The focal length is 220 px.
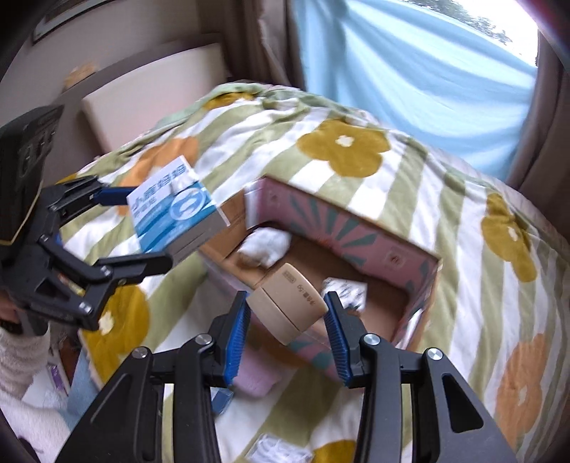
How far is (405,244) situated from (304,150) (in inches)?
13.51

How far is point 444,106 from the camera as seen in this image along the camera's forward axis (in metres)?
0.506

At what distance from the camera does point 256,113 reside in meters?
0.534

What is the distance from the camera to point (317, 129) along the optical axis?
53.6 cm

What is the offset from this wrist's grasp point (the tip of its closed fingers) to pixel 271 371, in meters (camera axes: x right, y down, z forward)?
(-0.016, 0.124, 0.115)

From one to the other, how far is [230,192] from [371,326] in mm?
351

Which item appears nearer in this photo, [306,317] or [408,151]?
[306,317]

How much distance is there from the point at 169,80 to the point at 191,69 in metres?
0.109

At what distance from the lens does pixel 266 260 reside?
0.316 m

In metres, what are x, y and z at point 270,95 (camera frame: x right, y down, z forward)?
(-0.046, -0.513, 0.622)

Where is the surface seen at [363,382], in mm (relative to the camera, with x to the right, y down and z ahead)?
(29, 49, 63)

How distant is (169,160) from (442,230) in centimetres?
63.3

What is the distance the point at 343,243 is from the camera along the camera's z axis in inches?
12.20

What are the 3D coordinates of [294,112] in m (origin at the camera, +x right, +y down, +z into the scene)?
(0.032, -0.405, 0.575)

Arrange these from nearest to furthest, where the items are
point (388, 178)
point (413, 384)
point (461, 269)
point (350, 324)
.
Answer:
point (413, 384)
point (350, 324)
point (461, 269)
point (388, 178)

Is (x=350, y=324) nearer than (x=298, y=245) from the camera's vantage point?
Yes

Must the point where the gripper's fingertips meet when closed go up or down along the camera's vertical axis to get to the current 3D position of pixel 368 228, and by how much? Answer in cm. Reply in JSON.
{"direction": "up", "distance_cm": 5.8}

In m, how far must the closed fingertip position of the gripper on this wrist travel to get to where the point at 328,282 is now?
0.179

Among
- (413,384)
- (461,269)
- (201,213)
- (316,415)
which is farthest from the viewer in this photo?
(461,269)

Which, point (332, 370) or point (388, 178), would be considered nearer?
point (332, 370)

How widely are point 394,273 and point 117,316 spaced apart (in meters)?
0.462

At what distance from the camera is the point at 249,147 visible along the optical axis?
48.3cm

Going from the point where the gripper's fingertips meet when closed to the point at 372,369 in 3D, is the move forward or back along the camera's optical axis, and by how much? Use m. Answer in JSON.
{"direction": "back", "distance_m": 0.067}

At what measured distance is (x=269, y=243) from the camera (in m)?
0.318

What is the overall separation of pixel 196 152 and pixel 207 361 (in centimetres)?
51.1

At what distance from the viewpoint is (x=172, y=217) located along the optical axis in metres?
0.135

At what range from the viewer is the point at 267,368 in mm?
246
